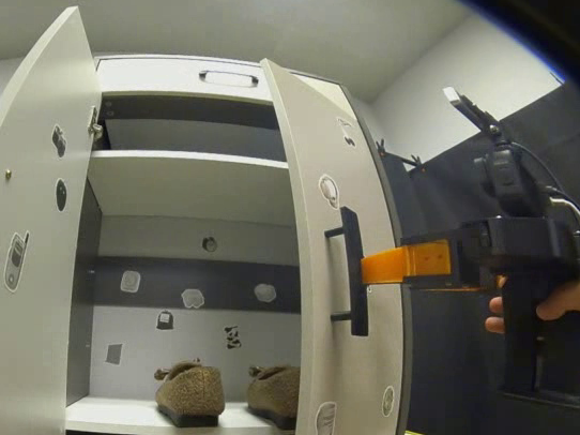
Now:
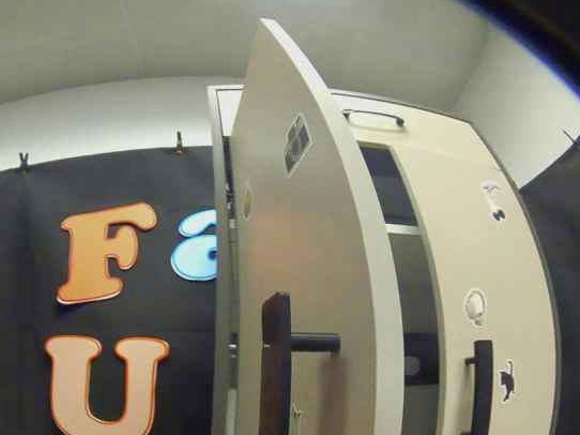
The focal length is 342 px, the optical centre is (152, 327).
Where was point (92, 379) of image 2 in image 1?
out of view
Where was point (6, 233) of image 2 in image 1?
out of view
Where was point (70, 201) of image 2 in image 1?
out of view
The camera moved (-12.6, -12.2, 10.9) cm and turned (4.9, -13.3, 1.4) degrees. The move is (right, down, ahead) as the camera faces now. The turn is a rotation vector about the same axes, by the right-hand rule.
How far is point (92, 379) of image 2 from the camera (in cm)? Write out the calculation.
In image 1: out of view, so can't triangulate
Estimated depth ≈ 95.2 cm
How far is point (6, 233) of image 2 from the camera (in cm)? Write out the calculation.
In image 1: out of view, so can't triangulate
Estimated depth ≈ 104.5 cm
